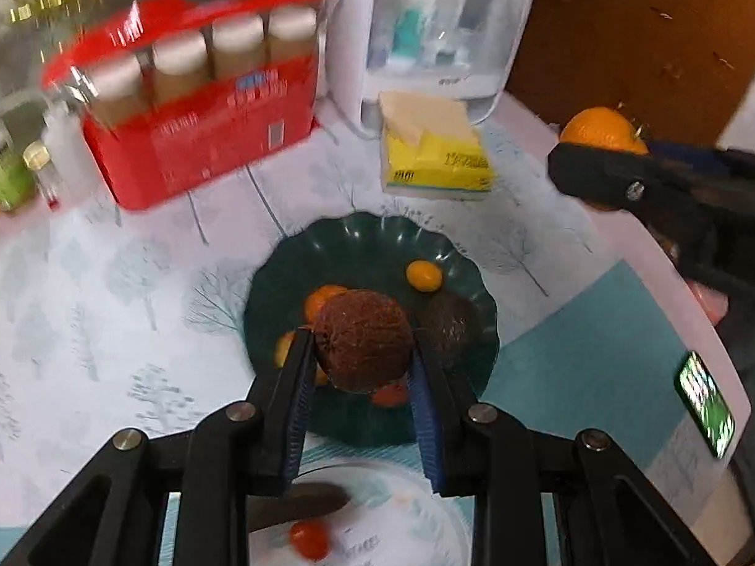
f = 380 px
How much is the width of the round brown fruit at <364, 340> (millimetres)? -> 28 mm
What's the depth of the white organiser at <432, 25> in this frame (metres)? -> 0.46 m
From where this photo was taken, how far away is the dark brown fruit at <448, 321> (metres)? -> 0.31 m
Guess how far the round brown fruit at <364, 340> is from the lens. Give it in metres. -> 0.10 m
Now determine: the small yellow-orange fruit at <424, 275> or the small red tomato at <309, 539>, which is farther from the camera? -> the small yellow-orange fruit
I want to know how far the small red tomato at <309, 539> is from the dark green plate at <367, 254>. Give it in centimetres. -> 28 cm
